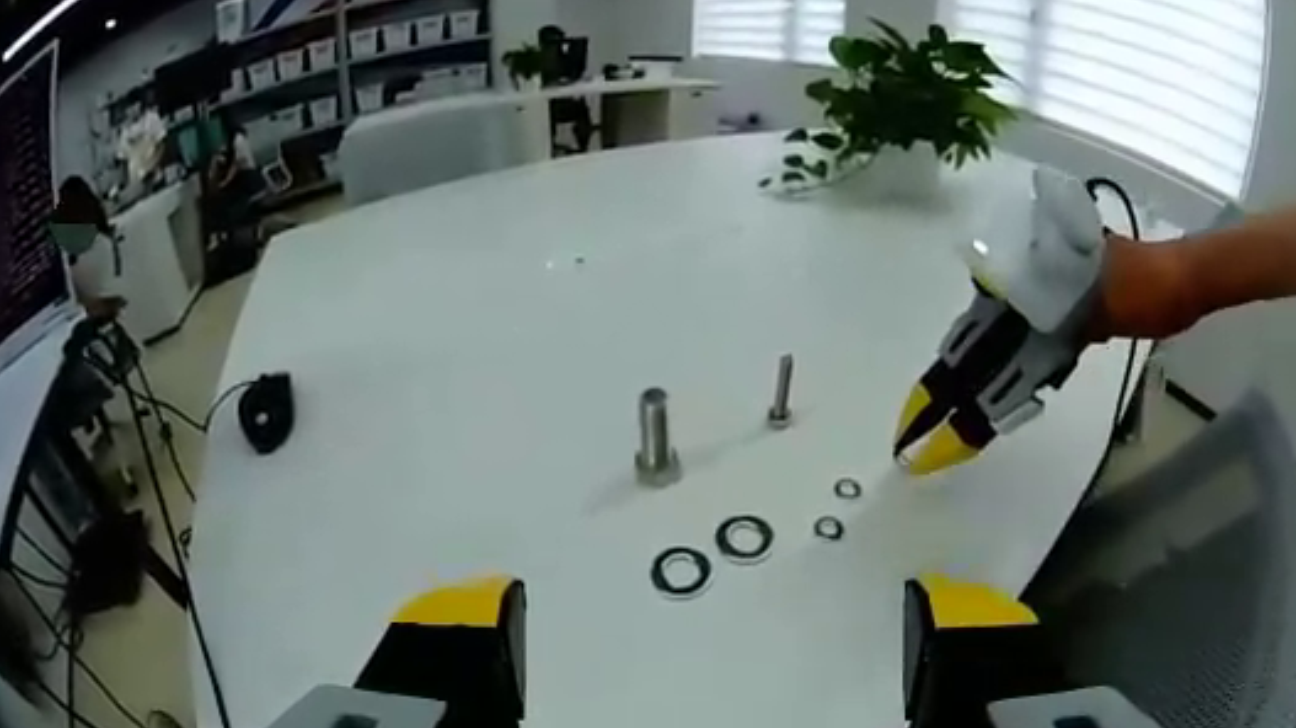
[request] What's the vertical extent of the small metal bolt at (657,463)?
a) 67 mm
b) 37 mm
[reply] a
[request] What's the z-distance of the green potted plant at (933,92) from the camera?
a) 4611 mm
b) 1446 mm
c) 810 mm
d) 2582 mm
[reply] c
